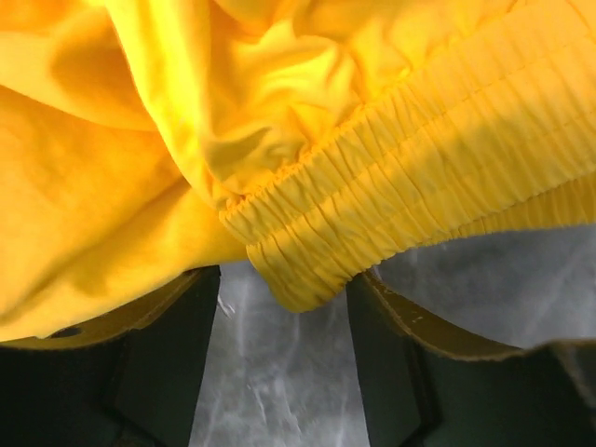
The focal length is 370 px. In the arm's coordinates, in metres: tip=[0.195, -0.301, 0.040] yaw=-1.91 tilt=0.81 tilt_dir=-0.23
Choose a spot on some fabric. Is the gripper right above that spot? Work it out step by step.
Fabric: pixel (348, 134)
Going straight down, the gripper lands at: (282, 269)
Error right in the picture ≈ 0.025 m
Error up in the picture ≈ 0.047 m
Picture right, in the arm's axes = (cos(yaw), sin(yaw)) = (cos(-1.91), sin(-1.91)) = (-0.333, -0.943)
Picture up, in the arm's axes = (-sin(yaw), cos(yaw)) = (0.943, -0.333)
Move = error right * picture right + error up * picture up = 0.025 * (-0.333, -0.943) + 0.047 * (0.943, -0.333) = (0.036, -0.039) m
Goal = tip + move = (0.195, -0.301) + (0.036, -0.039) = (0.231, -0.340) m
Length of the move = sqrt(0.036^2 + (-0.039)^2) = 0.053 m
Lined up (within 0.02 m)? 0.053 >= 0.02, so no
